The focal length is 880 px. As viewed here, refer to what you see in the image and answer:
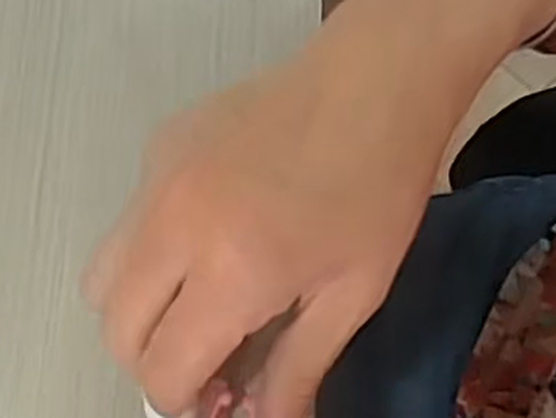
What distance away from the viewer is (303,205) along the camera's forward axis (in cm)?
24.0

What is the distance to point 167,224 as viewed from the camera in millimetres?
244

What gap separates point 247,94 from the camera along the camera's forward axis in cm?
26.0

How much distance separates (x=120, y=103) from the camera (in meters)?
0.333

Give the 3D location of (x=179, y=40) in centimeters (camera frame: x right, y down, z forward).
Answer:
(-3.9, -6.8, 34.6)

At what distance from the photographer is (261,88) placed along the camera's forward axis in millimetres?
260

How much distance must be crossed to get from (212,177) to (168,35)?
12.3cm

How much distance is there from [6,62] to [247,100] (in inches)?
5.08

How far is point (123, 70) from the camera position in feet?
1.113

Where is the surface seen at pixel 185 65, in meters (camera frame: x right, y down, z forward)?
(-0.036, -0.056, 0.341)

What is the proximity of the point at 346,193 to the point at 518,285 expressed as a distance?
0.854 ft

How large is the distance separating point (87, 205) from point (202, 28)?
0.087m

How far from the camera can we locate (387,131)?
25.3 cm

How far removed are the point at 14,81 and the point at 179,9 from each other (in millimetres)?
73

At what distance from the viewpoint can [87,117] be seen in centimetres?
33.1

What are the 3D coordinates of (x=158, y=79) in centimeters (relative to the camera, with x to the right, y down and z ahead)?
(-4.7, -5.1, 33.9)

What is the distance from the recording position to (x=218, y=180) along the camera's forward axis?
240 mm

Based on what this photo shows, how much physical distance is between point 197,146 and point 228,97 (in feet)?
0.066
